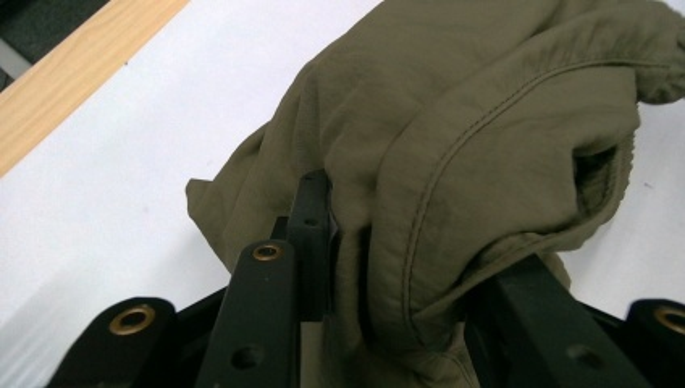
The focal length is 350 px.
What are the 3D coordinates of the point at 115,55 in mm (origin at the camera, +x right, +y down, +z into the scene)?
(-205, -125, 315)

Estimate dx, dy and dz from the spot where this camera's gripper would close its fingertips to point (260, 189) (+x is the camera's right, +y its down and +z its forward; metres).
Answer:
(-0.047, -0.009, 0.048)

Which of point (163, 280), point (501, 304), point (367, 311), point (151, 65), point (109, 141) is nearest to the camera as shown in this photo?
point (501, 304)

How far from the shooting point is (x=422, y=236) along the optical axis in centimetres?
7.7

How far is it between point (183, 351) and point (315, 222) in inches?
1.51

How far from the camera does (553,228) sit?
0.074m

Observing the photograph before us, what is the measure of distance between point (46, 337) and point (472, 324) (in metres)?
0.255

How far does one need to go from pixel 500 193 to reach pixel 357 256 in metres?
0.036

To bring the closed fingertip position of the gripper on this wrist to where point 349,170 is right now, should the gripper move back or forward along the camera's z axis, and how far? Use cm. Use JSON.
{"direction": "back", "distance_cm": 2.0}

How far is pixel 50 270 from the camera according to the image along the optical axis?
0.226 meters

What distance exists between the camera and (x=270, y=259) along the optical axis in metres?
0.072

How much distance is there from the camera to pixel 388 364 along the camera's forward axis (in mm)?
90

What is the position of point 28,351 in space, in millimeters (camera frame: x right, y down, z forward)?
(-188, 94, 209)

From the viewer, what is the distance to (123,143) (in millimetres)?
257

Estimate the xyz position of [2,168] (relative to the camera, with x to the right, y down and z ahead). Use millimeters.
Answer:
(-273, -20, 279)

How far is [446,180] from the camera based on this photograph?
7.7 cm

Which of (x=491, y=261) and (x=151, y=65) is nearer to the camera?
(x=491, y=261)

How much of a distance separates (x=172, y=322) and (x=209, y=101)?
0.236 metres

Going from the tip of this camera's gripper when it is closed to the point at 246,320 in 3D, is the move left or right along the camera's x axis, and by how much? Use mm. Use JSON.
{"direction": "left", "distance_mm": 25}

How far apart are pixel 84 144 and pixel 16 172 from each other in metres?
0.051

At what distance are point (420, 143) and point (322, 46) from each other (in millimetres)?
228

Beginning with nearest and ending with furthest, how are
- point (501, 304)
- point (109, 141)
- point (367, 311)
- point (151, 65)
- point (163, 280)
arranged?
point (501, 304) → point (367, 311) → point (163, 280) → point (109, 141) → point (151, 65)

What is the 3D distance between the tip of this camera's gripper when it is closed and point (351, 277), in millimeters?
30

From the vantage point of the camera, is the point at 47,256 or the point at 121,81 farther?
the point at 121,81

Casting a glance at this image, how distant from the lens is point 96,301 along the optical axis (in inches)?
8.53

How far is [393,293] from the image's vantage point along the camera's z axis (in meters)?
0.080

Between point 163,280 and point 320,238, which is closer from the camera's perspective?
point 320,238
